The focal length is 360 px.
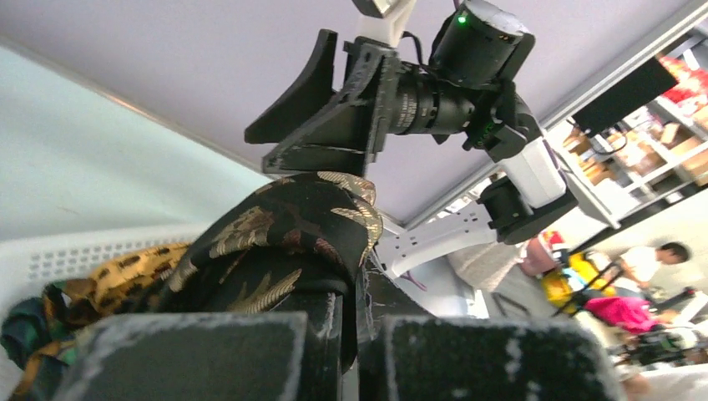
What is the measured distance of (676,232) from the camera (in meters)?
3.12

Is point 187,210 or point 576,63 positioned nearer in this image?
point 187,210

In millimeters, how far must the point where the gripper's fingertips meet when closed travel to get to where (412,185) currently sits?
795

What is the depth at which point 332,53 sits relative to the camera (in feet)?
1.04

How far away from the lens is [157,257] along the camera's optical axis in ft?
1.43

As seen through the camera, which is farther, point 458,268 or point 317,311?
point 458,268

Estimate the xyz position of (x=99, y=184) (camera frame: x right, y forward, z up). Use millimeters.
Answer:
(-387, 535, 26)

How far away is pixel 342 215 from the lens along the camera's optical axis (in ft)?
0.36

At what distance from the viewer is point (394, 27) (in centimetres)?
27.8

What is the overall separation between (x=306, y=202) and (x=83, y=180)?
1.853ft

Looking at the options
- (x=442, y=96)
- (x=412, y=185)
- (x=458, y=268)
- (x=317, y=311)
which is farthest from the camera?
(x=458, y=268)

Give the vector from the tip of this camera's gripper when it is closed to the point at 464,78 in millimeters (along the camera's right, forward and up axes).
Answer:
(93, 152, 121)

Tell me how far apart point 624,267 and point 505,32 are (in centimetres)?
399.2

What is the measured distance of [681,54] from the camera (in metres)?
2.92

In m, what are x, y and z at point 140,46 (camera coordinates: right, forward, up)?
(-0.394, 0.649, 0.283)

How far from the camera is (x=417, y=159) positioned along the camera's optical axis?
0.87 meters

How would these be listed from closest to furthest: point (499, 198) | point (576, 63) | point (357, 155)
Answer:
point (357, 155)
point (499, 198)
point (576, 63)

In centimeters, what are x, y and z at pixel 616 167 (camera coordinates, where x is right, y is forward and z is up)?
(246.2, 336.5, 32.1)

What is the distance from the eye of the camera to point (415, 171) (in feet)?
2.94

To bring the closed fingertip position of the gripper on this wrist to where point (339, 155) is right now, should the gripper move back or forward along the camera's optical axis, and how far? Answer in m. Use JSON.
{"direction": "forward", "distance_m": 0.133}

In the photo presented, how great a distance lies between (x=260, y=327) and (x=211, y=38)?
0.73m

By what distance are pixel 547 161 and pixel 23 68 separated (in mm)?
789

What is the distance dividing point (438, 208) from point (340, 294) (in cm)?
88.2

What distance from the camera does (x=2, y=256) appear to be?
1.078 ft

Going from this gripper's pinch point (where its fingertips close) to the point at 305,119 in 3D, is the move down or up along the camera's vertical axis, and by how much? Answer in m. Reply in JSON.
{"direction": "up", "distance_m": 0.093}

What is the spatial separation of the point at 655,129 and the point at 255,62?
3.83 m

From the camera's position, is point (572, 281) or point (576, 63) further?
point (572, 281)
